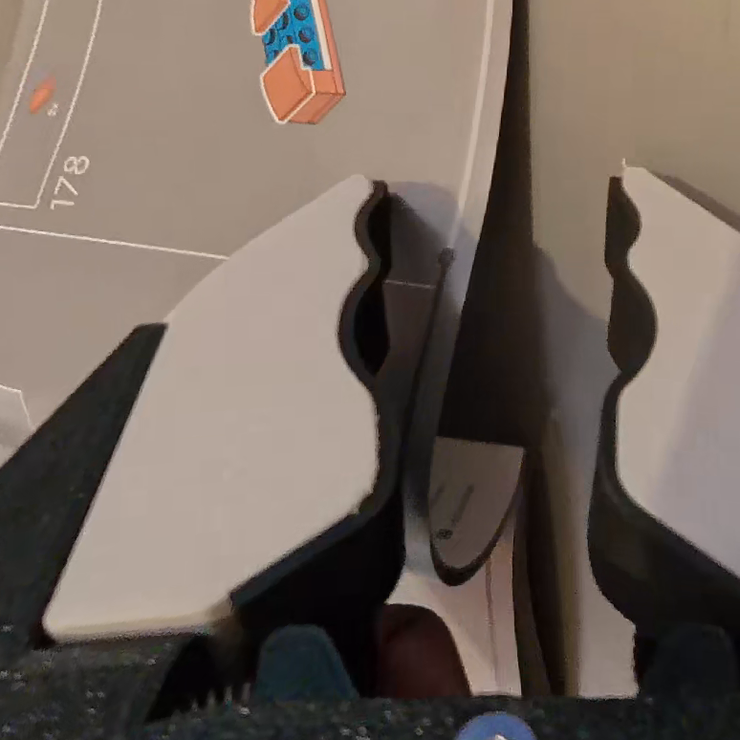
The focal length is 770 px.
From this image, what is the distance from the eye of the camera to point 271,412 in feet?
0.280

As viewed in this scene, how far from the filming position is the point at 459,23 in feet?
0.445

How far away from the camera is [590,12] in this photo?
13.1cm

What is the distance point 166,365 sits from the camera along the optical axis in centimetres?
9.3

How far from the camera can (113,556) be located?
2.96 inches

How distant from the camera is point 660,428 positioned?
0.251 ft

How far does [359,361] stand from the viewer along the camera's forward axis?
101 millimetres

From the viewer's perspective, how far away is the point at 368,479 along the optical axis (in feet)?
0.255

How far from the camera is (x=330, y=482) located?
3.07 inches
